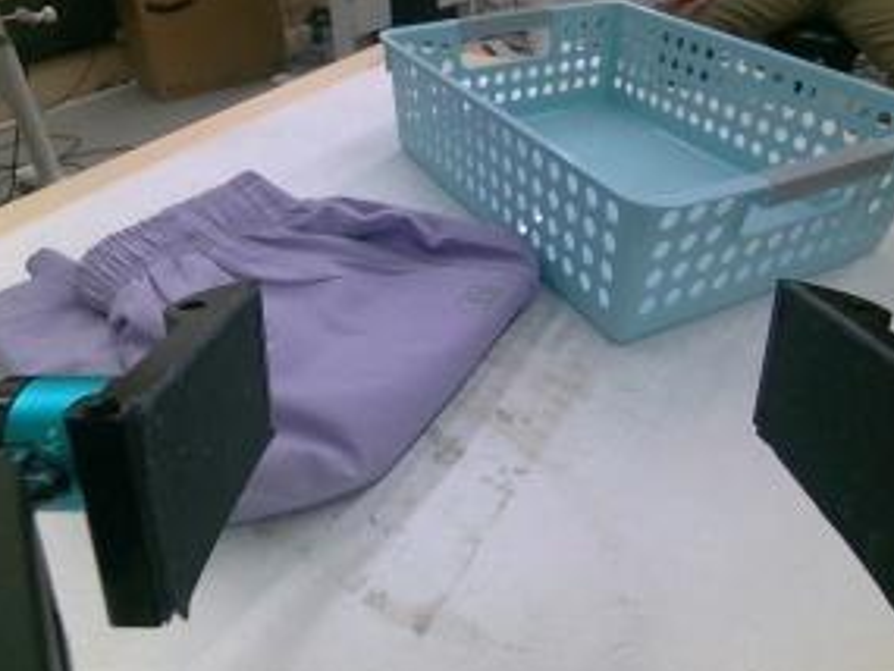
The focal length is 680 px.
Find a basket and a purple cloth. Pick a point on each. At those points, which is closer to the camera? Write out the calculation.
Basket: pixel (697, 164), depth ≈ 48.8 cm
Purple cloth: pixel (396, 286), depth ≈ 35.4 cm
Depths: 35.4 < 48.8
Closer: purple cloth
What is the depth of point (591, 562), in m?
0.237
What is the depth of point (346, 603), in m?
0.226
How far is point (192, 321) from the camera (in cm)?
8.8
